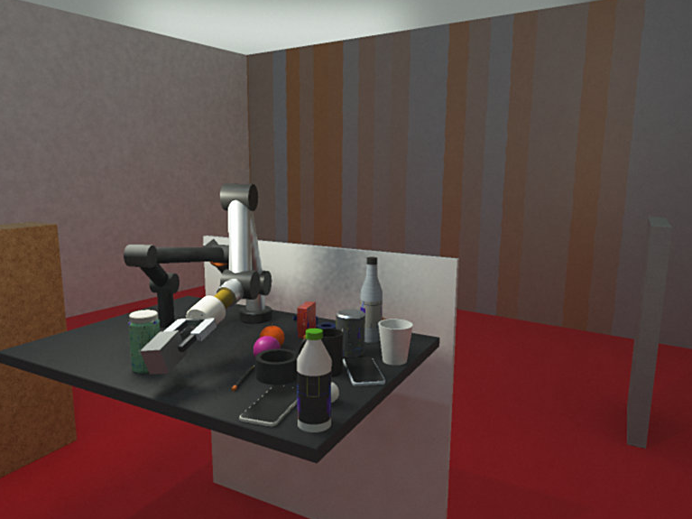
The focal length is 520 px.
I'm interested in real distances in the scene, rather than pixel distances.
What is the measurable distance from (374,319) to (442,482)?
2.115 feet

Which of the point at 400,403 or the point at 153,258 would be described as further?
the point at 400,403

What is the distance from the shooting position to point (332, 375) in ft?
3.93

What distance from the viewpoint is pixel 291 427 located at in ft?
3.17

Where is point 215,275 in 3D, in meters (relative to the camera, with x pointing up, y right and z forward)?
(-0.062, -0.499, 1.988)

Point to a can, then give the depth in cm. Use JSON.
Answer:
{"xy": [352, 331], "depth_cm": 129.7}

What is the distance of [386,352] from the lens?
1.27 meters

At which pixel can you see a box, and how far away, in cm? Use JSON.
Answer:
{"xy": [306, 318], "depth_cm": 145.1}

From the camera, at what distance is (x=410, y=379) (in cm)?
166.5

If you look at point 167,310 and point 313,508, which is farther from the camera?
point 313,508

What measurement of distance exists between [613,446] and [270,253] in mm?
1893

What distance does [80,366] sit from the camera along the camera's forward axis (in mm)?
1244

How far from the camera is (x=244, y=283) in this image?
1.34m

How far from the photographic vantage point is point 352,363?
1.26 metres

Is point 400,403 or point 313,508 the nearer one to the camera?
point 400,403

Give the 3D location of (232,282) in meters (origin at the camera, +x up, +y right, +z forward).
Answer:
(-0.060, -0.291, 1.334)

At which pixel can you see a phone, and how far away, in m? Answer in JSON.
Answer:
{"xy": [272, 406], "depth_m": 1.031}

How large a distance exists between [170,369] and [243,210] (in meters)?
0.50

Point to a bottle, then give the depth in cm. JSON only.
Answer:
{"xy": [372, 301], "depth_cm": 141.1}

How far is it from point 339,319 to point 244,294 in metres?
0.26

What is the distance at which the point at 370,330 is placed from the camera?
142.6 cm
